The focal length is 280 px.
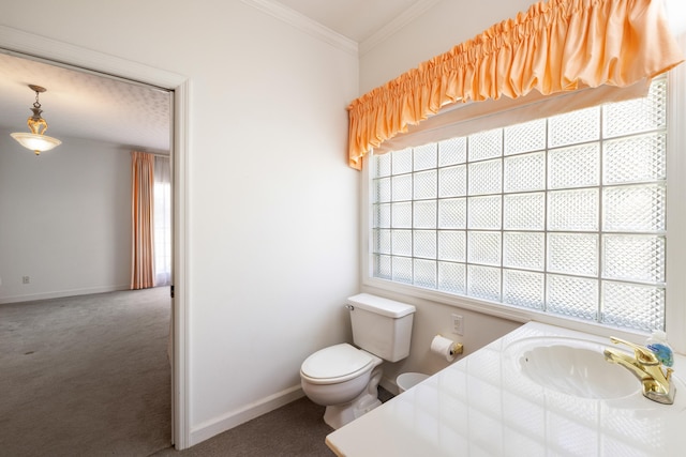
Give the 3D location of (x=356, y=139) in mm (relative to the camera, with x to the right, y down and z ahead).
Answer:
(99, -657, 2080)

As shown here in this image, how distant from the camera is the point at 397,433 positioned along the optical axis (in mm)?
622

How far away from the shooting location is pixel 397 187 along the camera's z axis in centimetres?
205

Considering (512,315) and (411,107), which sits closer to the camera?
(512,315)

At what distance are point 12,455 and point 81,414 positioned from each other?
1.07 ft

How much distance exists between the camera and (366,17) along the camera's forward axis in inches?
74.8

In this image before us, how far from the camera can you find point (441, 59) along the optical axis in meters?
1.53

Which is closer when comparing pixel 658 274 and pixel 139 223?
pixel 658 274

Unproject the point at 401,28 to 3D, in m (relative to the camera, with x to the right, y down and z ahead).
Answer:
(0.39, -1.35, 1.89)

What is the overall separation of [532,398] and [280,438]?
1.42m

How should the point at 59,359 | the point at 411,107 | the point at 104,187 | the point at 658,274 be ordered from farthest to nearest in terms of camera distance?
1. the point at 104,187
2. the point at 59,359
3. the point at 411,107
4. the point at 658,274

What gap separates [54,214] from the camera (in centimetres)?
425

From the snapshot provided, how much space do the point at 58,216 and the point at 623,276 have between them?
248 inches

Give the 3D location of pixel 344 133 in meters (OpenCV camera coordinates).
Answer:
(0.01, -0.74, 2.17)

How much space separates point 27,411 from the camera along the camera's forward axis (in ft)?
5.99

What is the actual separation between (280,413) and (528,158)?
207 cm

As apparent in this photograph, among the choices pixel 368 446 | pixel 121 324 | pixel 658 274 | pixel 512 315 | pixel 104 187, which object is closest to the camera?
pixel 368 446

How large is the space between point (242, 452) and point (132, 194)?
4.78m

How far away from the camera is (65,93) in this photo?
275 cm

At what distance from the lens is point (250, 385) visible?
1.76 m

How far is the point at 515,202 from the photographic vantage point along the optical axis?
1455 mm

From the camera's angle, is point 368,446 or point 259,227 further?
point 259,227

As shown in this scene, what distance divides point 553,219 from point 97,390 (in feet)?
10.3
